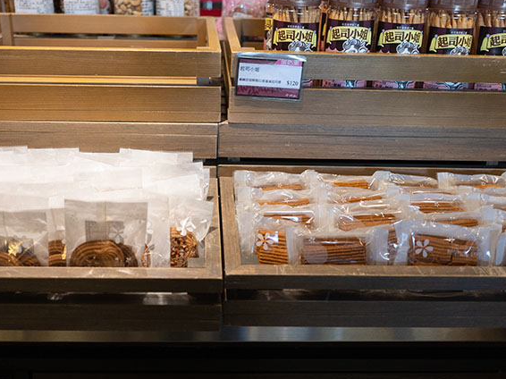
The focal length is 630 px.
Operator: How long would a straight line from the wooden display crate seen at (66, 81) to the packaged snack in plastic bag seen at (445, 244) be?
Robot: 57.0cm
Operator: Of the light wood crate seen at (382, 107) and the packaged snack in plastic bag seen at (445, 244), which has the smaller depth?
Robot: The packaged snack in plastic bag
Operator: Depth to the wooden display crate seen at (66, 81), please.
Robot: 93.5cm
